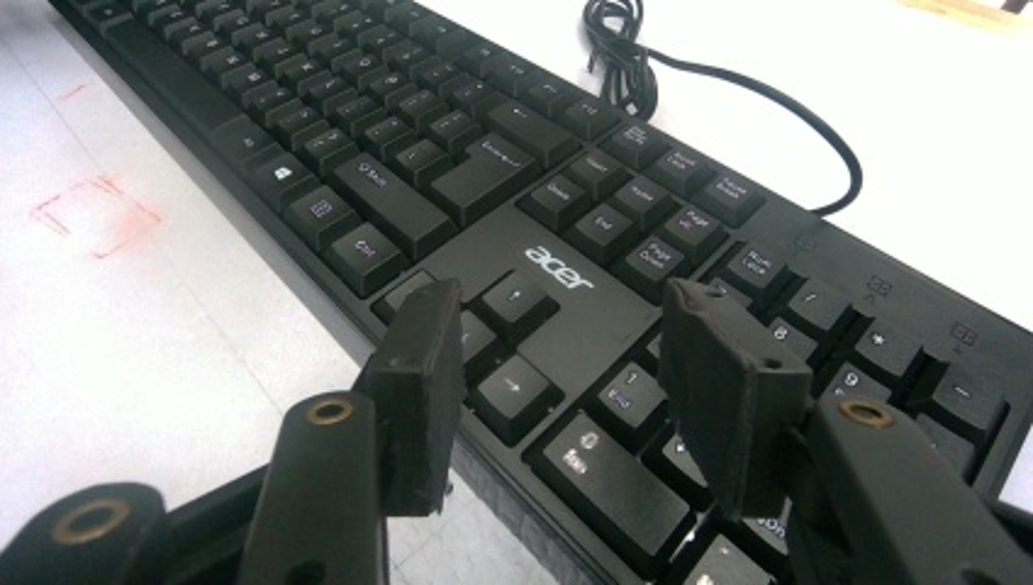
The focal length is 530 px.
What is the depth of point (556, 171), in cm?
17.8
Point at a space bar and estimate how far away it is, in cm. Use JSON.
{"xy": [191, 96], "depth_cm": 20.8}
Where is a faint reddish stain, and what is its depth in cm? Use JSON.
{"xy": [91, 213], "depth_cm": 19.2}
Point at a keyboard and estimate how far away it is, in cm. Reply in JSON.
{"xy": [417, 159], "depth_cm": 17.9}
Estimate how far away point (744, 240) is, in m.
0.161
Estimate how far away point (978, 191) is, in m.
0.208
